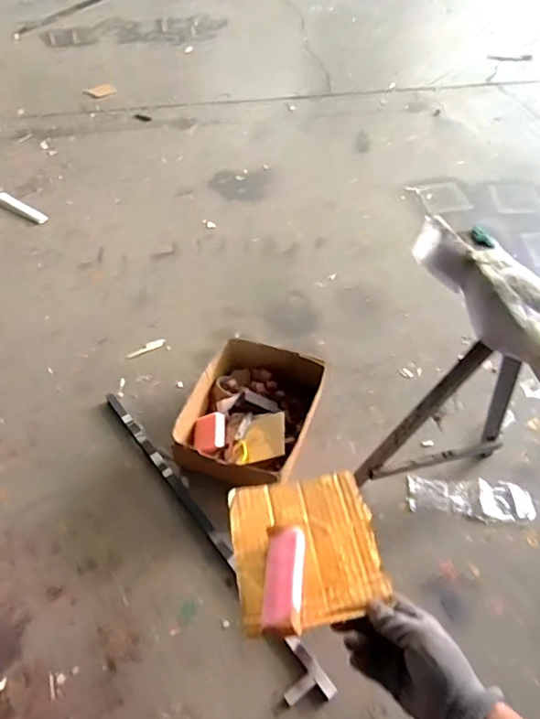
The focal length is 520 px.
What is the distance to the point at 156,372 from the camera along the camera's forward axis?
183.1 centimetres

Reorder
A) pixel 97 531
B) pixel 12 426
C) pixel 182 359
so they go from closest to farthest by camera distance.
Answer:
pixel 97 531 → pixel 12 426 → pixel 182 359

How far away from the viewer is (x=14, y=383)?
1.79 metres

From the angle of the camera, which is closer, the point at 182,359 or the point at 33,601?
the point at 33,601

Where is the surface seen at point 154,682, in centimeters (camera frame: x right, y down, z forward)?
(-26.9, 75.3, 120.2)

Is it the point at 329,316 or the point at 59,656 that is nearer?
the point at 59,656

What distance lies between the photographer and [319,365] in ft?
5.40

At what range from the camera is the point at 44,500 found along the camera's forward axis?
4.953 feet

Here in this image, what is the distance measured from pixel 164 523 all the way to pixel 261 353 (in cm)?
60.2

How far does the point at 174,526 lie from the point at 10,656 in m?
0.47

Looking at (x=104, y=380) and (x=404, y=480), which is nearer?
(x=404, y=480)

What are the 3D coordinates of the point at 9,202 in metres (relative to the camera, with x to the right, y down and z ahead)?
(-1.280, -0.772, 2.539)

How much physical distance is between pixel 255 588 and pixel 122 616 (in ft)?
3.10

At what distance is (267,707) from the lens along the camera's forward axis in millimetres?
1175

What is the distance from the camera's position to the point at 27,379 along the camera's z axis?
1806mm

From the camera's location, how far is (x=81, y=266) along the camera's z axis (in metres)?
2.25

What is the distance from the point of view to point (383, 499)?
59.11 inches

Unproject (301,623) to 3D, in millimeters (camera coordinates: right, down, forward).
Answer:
(30, 253, 496)

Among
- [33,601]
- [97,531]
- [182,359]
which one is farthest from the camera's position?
[182,359]

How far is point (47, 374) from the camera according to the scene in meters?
1.82

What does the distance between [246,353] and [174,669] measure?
2.962 feet

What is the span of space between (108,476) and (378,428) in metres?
0.88

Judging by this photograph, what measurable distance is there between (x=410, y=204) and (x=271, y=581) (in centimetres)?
257.3
